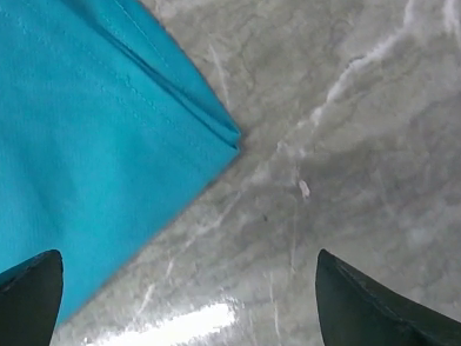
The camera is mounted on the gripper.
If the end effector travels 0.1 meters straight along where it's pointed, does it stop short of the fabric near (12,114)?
no
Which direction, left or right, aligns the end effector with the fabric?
left
